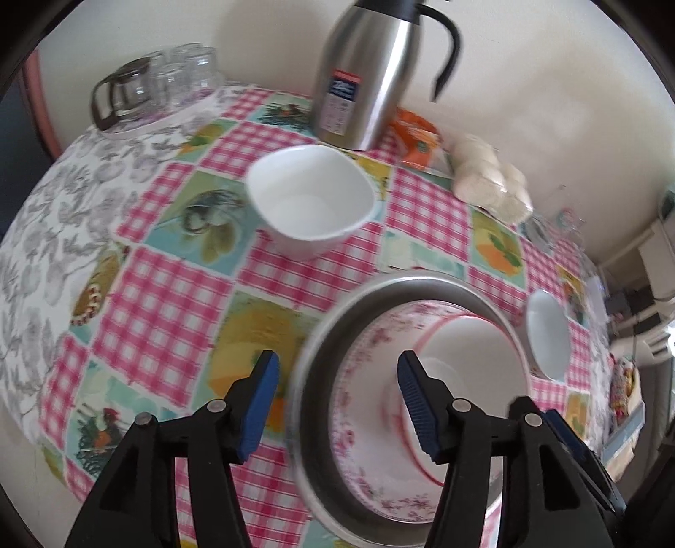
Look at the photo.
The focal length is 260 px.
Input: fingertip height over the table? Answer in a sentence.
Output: The tips are 9.3 cm up.
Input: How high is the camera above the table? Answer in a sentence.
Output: The camera is at 22.3 cm.
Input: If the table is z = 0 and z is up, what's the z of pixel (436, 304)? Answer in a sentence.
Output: Its height is 5.6 cm.
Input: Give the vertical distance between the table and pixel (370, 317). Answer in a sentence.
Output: It's 5.6 cm up.
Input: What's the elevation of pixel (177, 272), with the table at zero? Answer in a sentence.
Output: It's 0.0 cm up.
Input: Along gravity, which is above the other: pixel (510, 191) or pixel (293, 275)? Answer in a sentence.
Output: It's pixel (510, 191).
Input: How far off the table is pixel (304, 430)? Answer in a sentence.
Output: It's 6.2 cm up.
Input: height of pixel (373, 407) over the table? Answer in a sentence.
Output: It's 3.7 cm up.
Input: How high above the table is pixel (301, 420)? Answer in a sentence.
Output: It's 6.2 cm up.
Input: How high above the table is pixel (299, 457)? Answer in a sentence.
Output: Its height is 6.4 cm.
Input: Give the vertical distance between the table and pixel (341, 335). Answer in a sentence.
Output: It's 5.8 cm up.
